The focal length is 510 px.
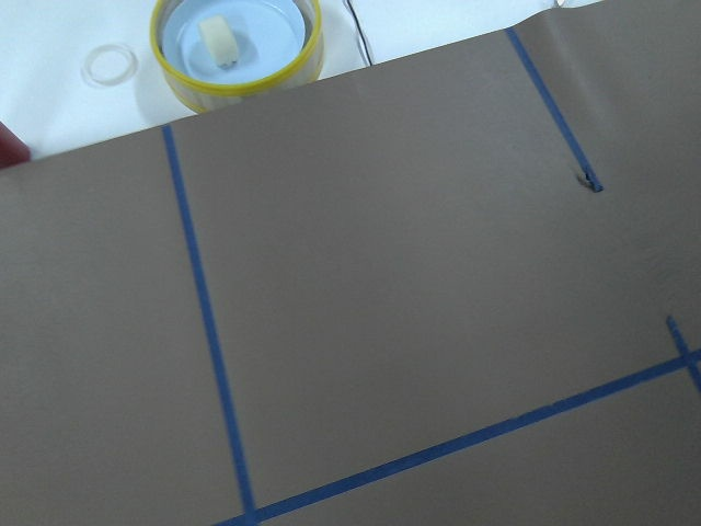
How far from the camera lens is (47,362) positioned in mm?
464

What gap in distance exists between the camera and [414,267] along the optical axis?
48.7 cm

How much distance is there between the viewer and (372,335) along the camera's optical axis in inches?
18.33

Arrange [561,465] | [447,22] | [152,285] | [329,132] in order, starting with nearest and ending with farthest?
[561,465]
[152,285]
[329,132]
[447,22]

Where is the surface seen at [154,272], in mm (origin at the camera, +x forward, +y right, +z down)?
(489, -188, 6)

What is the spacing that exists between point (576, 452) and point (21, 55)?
73.0 cm

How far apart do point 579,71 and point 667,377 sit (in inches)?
13.10

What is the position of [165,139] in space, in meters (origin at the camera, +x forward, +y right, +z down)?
(0.540, -0.196, -0.134)

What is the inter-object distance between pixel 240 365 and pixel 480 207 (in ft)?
0.905

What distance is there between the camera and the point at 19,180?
1.730ft

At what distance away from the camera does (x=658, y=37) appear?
57.3 centimetres

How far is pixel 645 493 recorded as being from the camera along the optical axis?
41.6 cm

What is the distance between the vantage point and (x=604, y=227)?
49.6cm

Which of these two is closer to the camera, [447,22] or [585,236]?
[585,236]

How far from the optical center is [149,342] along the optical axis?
46.7cm

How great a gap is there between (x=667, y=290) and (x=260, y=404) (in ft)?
1.273

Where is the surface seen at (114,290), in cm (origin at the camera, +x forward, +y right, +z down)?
(48.4, -22.5, 2.4)

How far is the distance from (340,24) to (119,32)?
0.870 ft

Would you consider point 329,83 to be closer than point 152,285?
No

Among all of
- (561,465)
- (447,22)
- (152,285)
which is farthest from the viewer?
(447,22)

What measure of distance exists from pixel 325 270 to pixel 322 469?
0.177 m

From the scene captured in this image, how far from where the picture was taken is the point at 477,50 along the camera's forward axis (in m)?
0.574

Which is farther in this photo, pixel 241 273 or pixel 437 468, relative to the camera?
pixel 241 273
